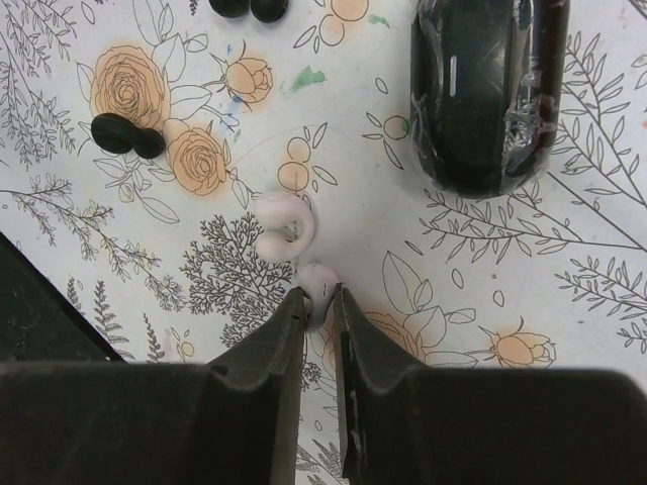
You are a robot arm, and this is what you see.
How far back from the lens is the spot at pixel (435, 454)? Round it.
~3 centimeters.
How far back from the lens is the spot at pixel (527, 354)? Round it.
~14 centimeters.
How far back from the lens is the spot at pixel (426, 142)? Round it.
~11 centimeters.
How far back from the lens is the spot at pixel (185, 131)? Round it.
~16 centimeters.
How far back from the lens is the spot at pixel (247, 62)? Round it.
~14 centimeters.
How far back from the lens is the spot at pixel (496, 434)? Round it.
~3 centimeters.
